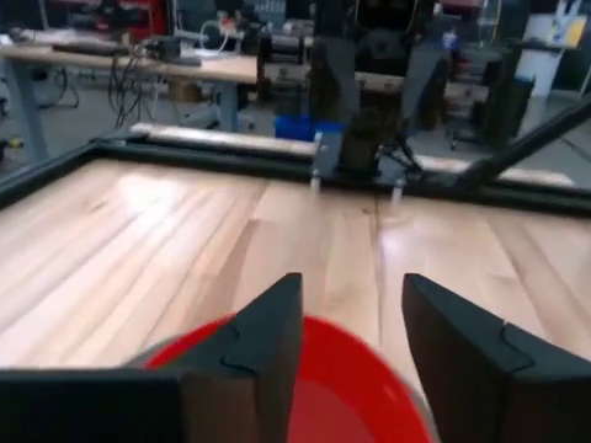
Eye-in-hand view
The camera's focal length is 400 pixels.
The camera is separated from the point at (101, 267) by 35 centimeters.
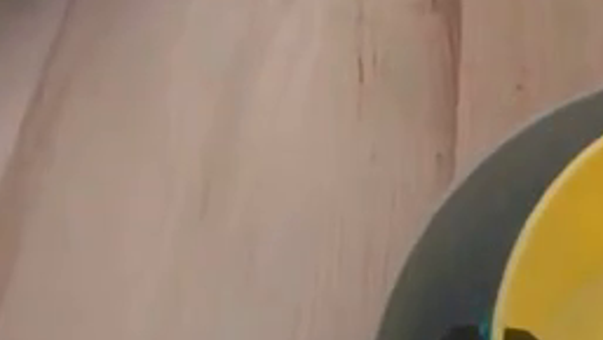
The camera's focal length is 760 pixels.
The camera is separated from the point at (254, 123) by 24 centimeters.
